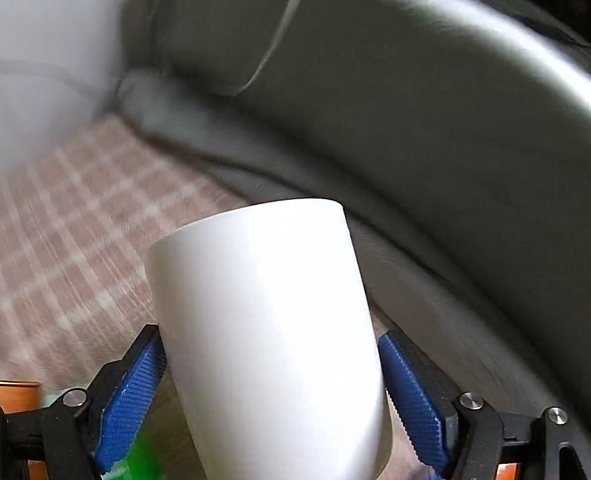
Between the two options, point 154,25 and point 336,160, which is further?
point 154,25

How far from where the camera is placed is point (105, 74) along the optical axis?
0.360 m

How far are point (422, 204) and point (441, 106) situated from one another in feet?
0.234

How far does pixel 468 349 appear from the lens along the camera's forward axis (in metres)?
0.194

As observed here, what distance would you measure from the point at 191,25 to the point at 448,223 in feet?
0.933

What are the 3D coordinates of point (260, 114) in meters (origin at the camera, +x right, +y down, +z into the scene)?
(-0.030, -0.113, 0.283)

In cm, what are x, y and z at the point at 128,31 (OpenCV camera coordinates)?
(-21.6, -28.2, 34.0)

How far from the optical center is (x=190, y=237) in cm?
8.2

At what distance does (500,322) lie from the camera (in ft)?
0.649

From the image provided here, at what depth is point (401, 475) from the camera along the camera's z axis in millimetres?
174

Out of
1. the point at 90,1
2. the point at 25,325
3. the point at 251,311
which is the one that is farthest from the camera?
the point at 90,1

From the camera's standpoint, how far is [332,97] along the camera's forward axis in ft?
0.710

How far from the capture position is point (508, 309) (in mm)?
196

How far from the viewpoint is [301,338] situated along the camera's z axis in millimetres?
81

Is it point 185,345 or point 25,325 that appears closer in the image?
point 185,345

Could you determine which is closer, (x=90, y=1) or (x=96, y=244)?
(x=96, y=244)

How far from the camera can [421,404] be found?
77 millimetres

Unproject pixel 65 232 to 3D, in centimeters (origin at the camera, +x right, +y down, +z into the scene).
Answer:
(-20.7, -0.7, 24.9)

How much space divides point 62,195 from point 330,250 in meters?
0.304

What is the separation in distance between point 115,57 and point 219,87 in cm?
20.1

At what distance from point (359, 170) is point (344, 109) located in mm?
48

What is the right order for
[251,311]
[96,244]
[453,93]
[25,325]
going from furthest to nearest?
[96,244], [25,325], [453,93], [251,311]

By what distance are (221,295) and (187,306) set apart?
1.1 cm
